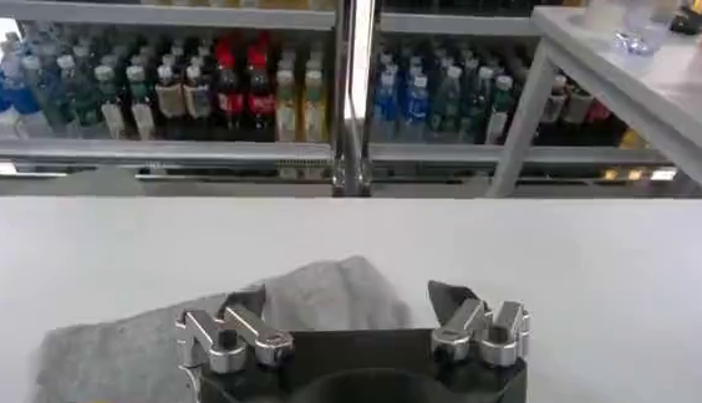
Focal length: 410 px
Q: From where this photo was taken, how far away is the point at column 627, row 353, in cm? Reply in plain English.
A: Measured from the camera, the point at column 627, row 353 is 21.7 cm away.
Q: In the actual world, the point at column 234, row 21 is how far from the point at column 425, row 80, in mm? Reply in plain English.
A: The estimated distance from the point at column 425, row 80 to the point at column 234, row 21 is 464 mm.
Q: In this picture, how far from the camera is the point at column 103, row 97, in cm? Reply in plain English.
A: From where the picture was taken, the point at column 103, row 97 is about 99.9 cm away.
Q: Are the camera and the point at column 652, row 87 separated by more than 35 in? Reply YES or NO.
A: NO
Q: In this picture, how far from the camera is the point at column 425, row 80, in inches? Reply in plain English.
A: The point at column 425, row 80 is at a depth of 40.3 in.
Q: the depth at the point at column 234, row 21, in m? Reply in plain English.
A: The point at column 234, row 21 appears at a camera distance of 0.894 m.
